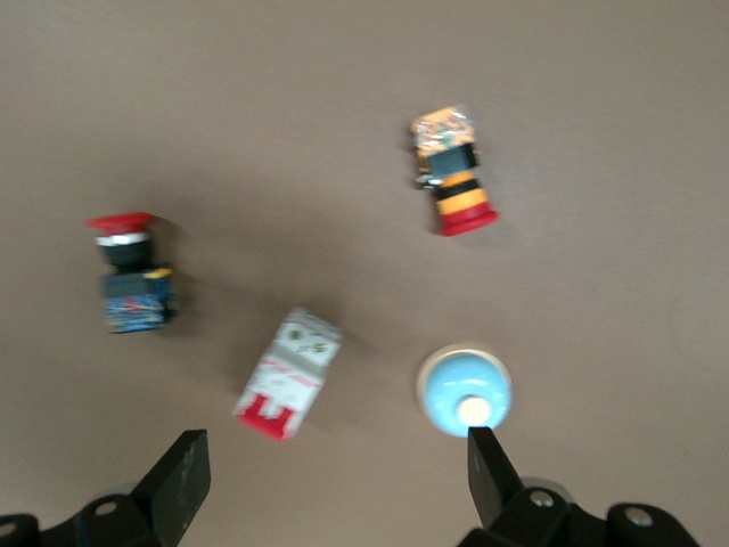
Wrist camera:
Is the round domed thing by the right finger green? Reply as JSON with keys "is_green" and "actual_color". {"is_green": false, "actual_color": "light blue"}
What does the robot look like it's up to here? It seems to be hovering with its gripper open over a few small parts, possibly about to pick or press one.
Any idea how far the white-and-red circuit breaker at <289, 373> is from the orange-and-black stop button at <452, 171>? (Unit: m) A rough figure will do. Roughly 0.16 m
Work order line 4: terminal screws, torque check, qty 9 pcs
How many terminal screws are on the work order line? 9 pcs
depth of the red-capped push button at <132, 274>
(Unit: m) A rough figure will do. Roughly 0.28 m
Depth reading at point <461, 480>? (Unit: m) A rough figure will do. Roughly 0.34 m
Is the camera closer to the orange-and-black stop button at <452, 171> than to point <535, 450>? (Y/N) Y
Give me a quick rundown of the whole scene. Four small items are spread out on a plain greyish-brown surface: two red-ended parts that look like push buttons, a white block with a red end, and a light blue dome with a pale knob. Two black gripper fingers come in from the bottom corners, and the image is a bit blurry.
